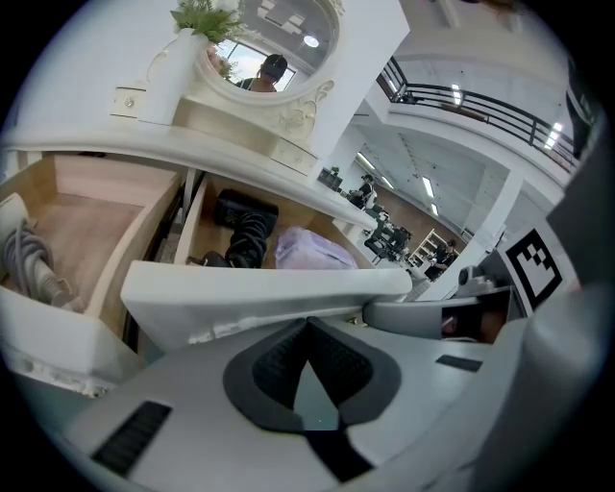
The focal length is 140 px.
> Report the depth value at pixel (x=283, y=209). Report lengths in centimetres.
Depth: 31.4 cm.
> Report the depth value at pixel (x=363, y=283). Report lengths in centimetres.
Depth: 13.3 cm.
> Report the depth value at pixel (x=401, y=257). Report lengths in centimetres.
Depth: 418.2 cm.
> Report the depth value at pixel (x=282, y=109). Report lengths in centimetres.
Depth: 41.8 cm.
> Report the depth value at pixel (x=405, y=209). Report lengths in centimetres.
Depth: 506.6 cm.
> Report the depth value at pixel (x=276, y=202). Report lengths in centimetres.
Depth: 28.5 cm.
